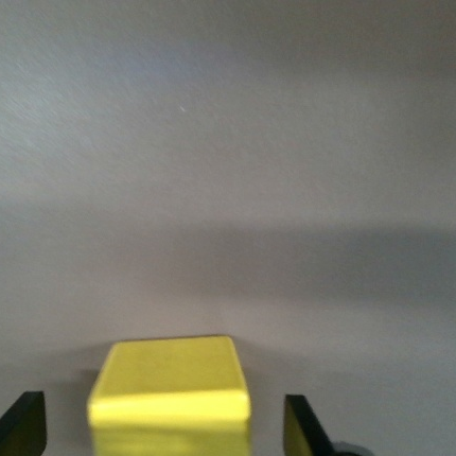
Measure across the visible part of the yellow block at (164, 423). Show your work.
Physical size ≈ 5.0 cm
Edges: (89, 426), (251, 421)
Apparent size = √((251 − 89)² + (426 − 421)²) = 162 px
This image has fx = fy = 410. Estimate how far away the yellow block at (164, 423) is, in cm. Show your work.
Distance = focal length × physical size / apparent size = 410 × 5.0 / 162 = 12.7 cm
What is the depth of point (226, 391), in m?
0.13
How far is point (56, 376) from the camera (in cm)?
17.4
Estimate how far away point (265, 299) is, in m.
0.17
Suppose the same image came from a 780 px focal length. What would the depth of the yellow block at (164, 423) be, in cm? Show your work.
Distance = focal length × physical size / apparent size = 780 × 5.0 / 162 = 24.1 cm
